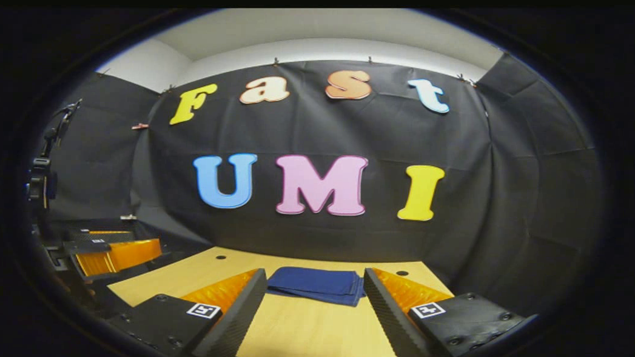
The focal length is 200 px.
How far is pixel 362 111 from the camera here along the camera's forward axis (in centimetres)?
71.5

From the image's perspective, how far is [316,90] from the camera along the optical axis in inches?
28.86

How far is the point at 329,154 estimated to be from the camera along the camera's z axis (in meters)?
0.734

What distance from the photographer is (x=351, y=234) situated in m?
0.738

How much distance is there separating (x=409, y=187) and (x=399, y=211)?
4.45 inches

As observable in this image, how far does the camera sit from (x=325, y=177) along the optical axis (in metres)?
0.736

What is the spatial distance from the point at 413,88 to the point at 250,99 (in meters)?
0.703

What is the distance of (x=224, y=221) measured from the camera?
0.799 meters

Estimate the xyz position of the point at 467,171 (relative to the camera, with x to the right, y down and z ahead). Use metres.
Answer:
(0.654, -0.058, 0.665)

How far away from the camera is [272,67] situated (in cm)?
75.2

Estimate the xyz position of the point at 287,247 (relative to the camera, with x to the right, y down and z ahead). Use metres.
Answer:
(-0.127, 0.331, 0.771)

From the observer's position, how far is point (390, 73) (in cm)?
69.3

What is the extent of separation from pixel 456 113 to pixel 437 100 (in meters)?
0.107

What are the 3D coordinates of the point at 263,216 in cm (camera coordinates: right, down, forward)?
(-22.6, 17.8, 77.6)

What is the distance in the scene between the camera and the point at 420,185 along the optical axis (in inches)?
27.53

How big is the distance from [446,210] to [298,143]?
0.694 meters

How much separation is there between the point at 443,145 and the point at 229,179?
920 mm

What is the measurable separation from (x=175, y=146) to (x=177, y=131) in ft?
0.310
